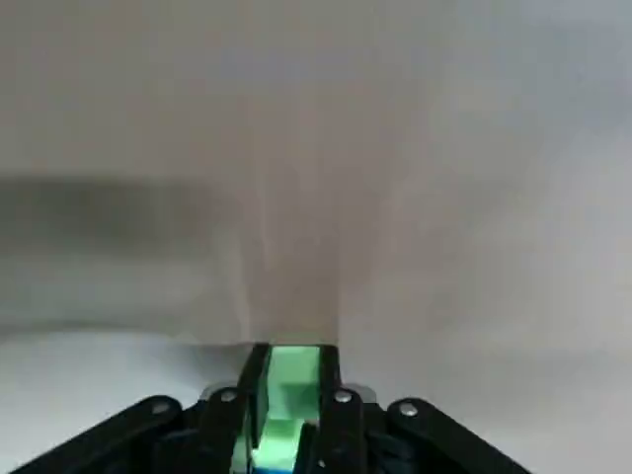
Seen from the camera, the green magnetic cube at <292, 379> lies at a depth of 13.1cm.
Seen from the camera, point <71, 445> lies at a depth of 8.8cm.
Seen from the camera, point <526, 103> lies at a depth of 11.2cm.
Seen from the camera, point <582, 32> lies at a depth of 10.4cm.
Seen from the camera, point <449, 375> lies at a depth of 15.7cm.
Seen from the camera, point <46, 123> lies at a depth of 12.4cm.
